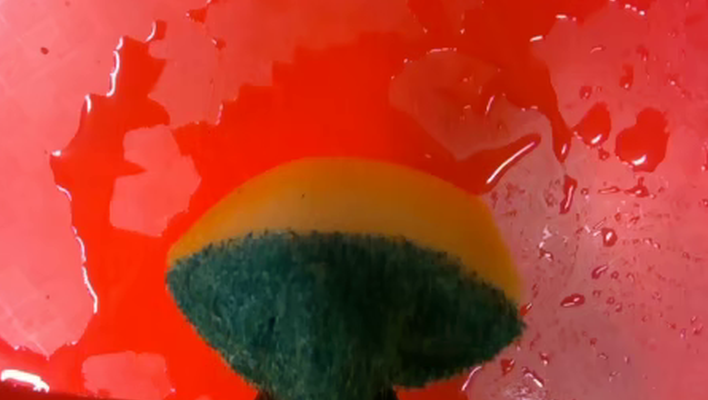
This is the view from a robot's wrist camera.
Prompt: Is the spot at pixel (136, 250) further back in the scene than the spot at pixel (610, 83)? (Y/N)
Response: N.

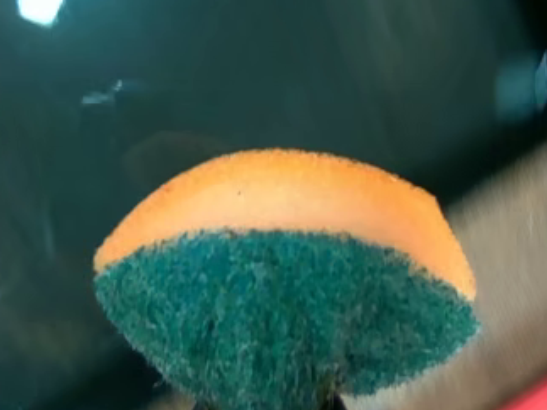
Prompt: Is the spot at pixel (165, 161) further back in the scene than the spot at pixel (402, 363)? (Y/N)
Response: Y.

